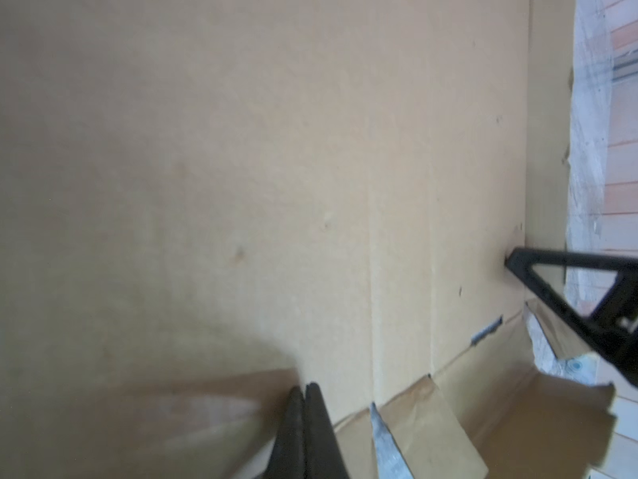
Along the viewing direction, how far away is the surface at x=446, y=399? (Unit: centimeters)
Answer:
Its depth is about 17 centimetres.
Need the camera-distance difference: the surface at x=359, y=256 minus the cardboard at x=219, y=166. (Unit: centimeters)
Answer:
by 4 centimetres
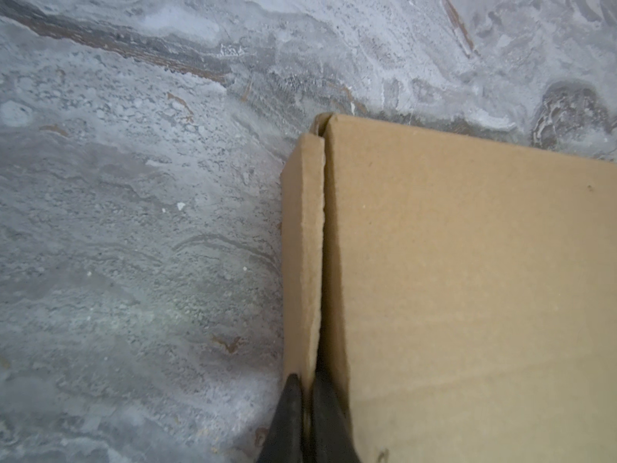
Along the viewing direction, how far away is the lid at x=505, y=281? (Unit: centimeters)
Answer:
Its depth is about 12 centimetres.
Need the camera-distance difference: the surface at x=570, y=38 minus the surface at x=563, y=290. (Unit: centimeters)
Answer:
by 11 centimetres
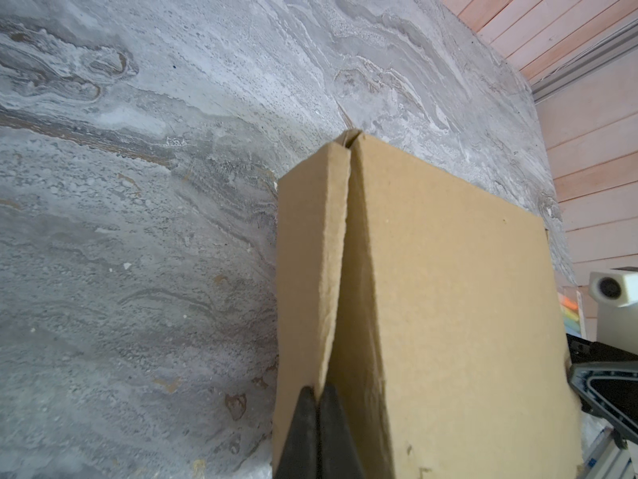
Along the viewing direction, how far away is the lid at x=439, y=290? (Unit: centimeters)
Answer:
Its depth is about 13 centimetres.
Need the camera-distance difference: the surface at x=561, y=158 minus the surface at x=554, y=442. (Unit: centimeters)
Answer:
by 46 centimetres
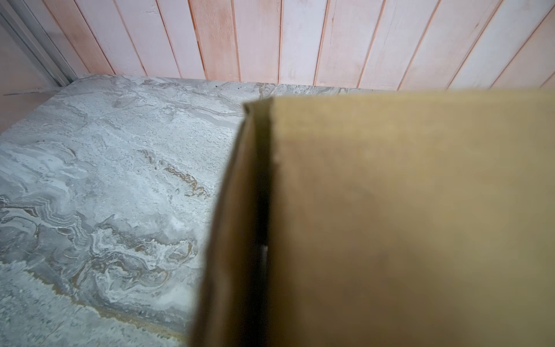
Along the viewing direction, how far away is the surface at x=318, y=323? (Unit: centimeters)
Answer:
Its depth is about 7 centimetres.
Need the camera-distance difference: the surface at x=225, y=25 minus the surface at x=197, y=218. (Unit: centimeters)
Answer:
by 11 centimetres
